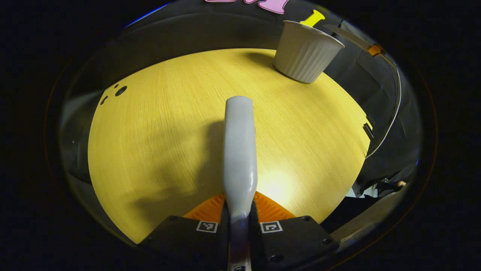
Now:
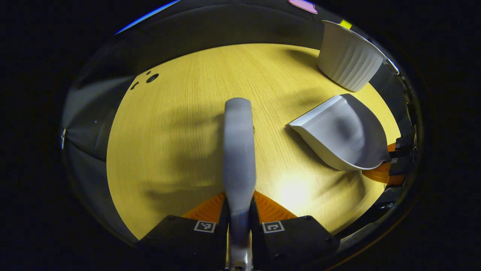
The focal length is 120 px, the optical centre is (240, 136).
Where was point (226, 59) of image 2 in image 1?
[190, 67]
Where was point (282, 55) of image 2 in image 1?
[241, 58]
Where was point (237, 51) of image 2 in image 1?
[200, 58]
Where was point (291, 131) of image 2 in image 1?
moved
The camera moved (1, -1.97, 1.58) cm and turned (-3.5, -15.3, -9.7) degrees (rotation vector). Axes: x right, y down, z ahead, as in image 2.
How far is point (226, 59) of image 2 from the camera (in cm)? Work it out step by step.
In image 1: (190, 67)
Lens distortion: too large to triangulate
Depth by eye ≈ 26.5 cm
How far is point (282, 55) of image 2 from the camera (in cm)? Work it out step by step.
In image 1: (241, 58)
Lens distortion: too large to triangulate
Depth by eye ≈ 28.1 cm
